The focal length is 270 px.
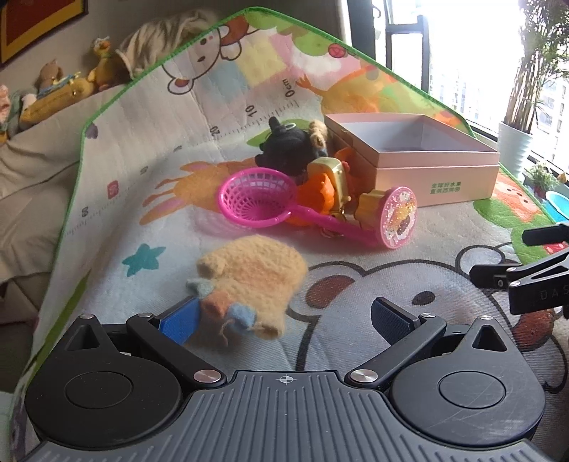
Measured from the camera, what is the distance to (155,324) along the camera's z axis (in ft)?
0.302

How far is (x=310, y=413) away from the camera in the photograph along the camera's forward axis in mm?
48

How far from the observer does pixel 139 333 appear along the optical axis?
0.253 feet

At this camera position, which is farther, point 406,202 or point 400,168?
point 400,168

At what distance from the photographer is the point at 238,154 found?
0.449 m

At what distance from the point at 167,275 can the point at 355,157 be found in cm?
22.8

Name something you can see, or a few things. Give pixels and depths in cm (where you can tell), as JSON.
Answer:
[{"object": "black plush", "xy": [288, 146], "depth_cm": 31.2}, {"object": "fuzzy yellow mitten", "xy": [254, 280]}, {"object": "pink net scoop", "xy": [257, 199]}, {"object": "pink round disc toy", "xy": [398, 216], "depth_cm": 21.5}]

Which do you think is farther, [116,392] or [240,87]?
[240,87]

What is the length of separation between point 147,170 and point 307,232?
1.618 feet

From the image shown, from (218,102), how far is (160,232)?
0.452 meters

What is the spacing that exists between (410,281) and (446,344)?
0.125 meters

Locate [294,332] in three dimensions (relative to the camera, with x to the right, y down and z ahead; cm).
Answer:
(0.7, 6.5, 17.0)

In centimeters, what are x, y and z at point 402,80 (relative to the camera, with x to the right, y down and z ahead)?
(28.1, -36.9, 51.3)

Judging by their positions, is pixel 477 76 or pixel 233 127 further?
pixel 477 76

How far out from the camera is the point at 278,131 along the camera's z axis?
0.316 m

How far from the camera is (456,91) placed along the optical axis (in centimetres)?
199.5

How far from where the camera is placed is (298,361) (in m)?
0.151

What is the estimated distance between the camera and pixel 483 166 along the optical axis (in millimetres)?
253
